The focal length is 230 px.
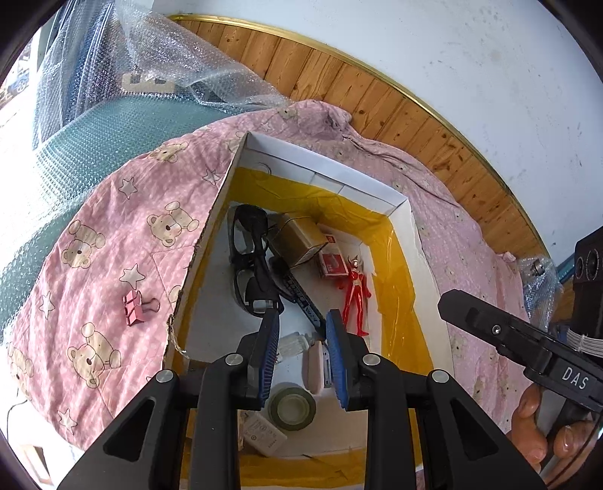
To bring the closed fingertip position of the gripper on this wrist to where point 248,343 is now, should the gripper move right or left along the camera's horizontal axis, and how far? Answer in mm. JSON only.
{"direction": "left", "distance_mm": 22}

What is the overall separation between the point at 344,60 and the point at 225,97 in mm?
319

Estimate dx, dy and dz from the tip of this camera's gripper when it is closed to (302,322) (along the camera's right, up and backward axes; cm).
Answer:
(0.2, -4.2, -13.1)

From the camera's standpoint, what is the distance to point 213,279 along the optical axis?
0.24 meters

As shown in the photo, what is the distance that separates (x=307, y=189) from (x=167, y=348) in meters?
0.24

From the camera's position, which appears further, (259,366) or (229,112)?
(229,112)

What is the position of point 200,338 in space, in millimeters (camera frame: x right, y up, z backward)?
(-100, -83, -205)

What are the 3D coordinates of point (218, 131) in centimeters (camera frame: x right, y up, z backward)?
(-14.7, 21.8, -34.7)

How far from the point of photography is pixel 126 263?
0.681ft

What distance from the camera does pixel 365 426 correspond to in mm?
215

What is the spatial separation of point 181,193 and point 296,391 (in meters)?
0.29

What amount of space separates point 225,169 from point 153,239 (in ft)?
0.51

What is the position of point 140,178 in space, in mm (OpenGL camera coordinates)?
(-218, 105, -247)

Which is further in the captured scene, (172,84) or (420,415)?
(172,84)

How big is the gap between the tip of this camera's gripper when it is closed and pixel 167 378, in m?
0.08

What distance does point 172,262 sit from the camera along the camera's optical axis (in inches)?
9.33

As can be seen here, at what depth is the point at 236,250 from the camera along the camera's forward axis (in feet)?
0.87

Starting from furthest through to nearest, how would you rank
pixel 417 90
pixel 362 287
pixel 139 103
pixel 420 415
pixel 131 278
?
1. pixel 417 90
2. pixel 139 103
3. pixel 362 287
4. pixel 131 278
5. pixel 420 415

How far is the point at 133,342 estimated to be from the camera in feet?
0.57

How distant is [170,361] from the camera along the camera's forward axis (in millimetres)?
98

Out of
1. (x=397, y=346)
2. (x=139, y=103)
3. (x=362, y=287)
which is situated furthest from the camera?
(x=139, y=103)

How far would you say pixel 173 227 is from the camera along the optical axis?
257 millimetres

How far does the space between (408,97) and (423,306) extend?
563 mm

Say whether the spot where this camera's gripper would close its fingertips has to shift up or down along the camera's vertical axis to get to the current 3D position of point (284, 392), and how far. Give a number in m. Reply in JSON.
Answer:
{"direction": "down", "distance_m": 0.103}

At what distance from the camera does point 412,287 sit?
24.1 cm

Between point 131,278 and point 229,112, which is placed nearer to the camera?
point 131,278

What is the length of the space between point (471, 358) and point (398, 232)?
0.34 meters
